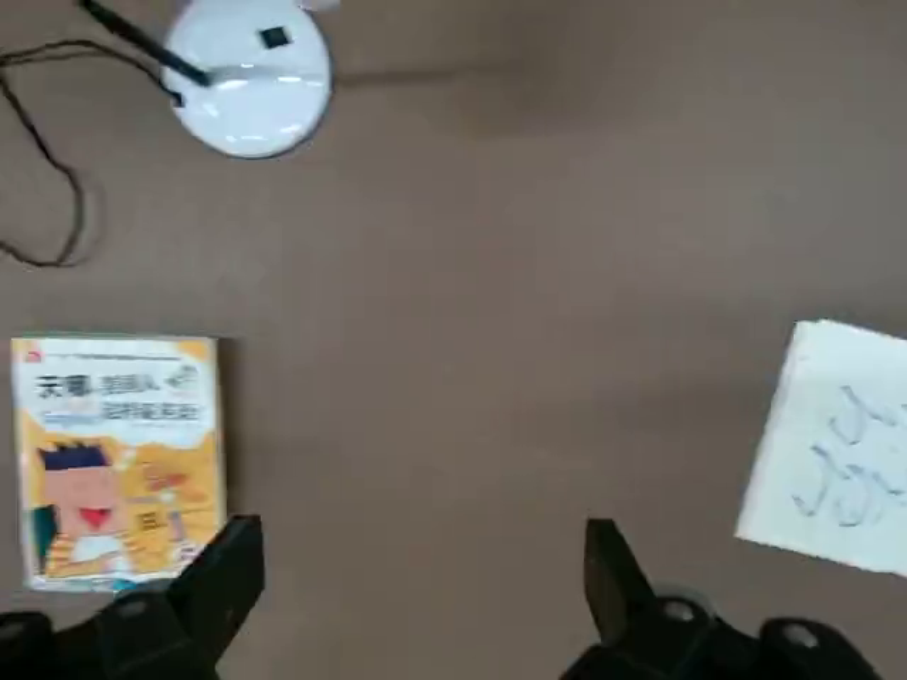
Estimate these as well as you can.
Q1. need to line the fingers up with the orange-yellow book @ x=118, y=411, which way, left or right?
A1. left

Q2. What's the along-axis gap between the gripper tips and the orange-yellow book? Roughly is fine.
A2. approximately 32cm

